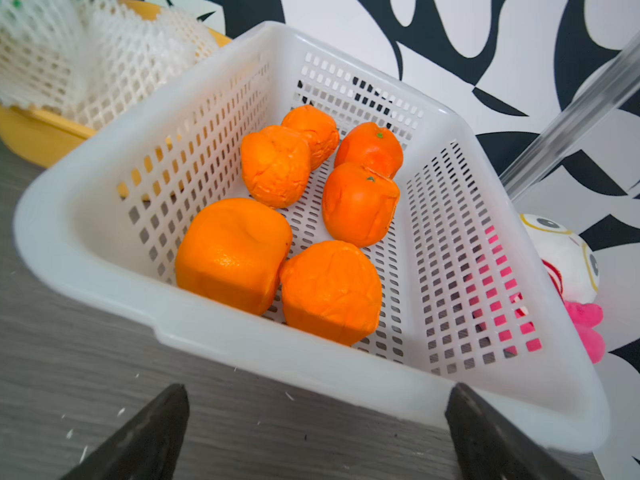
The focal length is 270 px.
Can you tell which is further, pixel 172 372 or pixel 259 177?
pixel 259 177

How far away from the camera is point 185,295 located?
0.091 meters

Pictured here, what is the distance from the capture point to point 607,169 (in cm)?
38.2

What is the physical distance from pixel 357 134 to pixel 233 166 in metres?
0.137

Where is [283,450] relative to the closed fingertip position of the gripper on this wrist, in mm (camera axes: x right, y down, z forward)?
(-23, 67, 67)

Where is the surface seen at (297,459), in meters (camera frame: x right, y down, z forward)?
(-0.014, 0.123, 0.161)

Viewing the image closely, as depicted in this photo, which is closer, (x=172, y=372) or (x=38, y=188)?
(x=38, y=188)

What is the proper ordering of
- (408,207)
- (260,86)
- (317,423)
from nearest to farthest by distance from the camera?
(317,423)
(260,86)
(408,207)

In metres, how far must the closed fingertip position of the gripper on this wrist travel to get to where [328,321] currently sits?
0.071

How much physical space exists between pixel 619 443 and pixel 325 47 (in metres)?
0.500

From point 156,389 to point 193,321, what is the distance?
0.346 feet

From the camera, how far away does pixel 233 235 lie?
168 millimetres

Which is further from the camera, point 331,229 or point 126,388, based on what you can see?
point 331,229

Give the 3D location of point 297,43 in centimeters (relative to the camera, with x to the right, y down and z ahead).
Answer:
(-2.7, -21.9, 32.3)

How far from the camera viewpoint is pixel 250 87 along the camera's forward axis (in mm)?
258

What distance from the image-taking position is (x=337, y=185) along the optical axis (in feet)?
0.791

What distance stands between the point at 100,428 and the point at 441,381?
17.2cm

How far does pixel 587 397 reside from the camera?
0.417 feet

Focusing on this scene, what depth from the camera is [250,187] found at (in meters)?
0.251

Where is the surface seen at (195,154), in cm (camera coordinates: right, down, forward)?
(-8.6, -5.5, 18.5)

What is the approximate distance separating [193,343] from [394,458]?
0.166 m

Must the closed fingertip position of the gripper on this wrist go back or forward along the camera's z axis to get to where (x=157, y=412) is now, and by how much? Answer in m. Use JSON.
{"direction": "back", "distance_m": 0.020}

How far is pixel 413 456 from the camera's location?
183 mm

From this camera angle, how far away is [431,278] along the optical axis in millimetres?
252

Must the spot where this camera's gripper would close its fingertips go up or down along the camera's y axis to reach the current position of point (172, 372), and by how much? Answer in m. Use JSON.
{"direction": "down", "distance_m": 0.025}

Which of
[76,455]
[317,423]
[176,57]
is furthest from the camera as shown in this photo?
[176,57]

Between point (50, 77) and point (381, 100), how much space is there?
0.313 m
